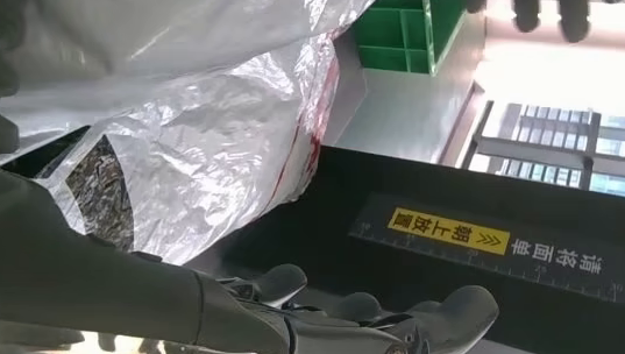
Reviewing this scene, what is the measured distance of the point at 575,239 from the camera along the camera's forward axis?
344 mm

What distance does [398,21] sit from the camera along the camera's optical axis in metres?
0.532

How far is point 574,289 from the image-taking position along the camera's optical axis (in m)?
0.320

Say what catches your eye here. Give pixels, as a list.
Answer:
- package [210,91]

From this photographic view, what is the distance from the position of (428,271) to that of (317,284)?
8.4 cm

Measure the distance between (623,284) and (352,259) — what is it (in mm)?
190

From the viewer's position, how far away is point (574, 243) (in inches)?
13.44

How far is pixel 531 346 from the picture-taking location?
11.99 inches

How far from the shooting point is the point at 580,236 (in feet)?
1.128

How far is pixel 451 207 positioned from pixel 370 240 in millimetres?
69

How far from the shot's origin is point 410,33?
53.7cm

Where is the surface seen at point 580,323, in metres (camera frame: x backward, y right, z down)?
(-0.304, 0.172, 0.094)

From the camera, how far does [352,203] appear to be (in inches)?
16.60

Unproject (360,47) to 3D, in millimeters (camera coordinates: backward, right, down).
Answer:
(-577, 56, -150)
